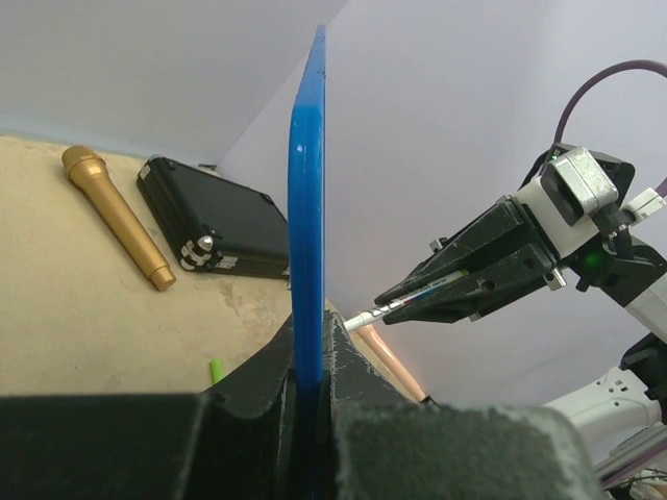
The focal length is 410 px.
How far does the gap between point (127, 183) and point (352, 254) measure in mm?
468

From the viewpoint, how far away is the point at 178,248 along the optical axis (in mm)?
589

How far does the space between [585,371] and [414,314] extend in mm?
639

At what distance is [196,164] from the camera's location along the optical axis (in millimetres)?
934

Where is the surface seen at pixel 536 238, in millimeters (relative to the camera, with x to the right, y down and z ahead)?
(144, -11, 296)

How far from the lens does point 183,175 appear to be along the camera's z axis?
0.660 metres

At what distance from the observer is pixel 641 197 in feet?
0.861

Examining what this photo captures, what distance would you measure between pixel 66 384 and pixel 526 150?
803 mm

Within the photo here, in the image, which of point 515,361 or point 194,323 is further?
point 515,361

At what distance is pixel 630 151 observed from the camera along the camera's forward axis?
727mm

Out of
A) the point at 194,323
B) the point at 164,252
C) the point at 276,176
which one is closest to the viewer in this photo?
the point at 194,323

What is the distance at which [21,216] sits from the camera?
0.444 meters

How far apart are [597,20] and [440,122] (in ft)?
1.051

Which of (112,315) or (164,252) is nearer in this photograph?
(112,315)

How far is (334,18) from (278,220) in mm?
465

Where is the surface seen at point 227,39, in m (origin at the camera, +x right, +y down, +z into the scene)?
(-0.199, -0.379, 0.712)

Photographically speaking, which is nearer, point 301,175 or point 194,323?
point 301,175

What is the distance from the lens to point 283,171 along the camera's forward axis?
0.958m

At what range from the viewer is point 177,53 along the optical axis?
0.660m

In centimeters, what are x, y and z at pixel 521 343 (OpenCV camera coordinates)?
(36.2, 17.9, 80.7)

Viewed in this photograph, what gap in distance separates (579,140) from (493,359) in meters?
0.456

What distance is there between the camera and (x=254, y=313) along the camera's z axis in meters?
0.643

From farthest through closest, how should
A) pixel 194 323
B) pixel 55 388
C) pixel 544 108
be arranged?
pixel 544 108 → pixel 194 323 → pixel 55 388
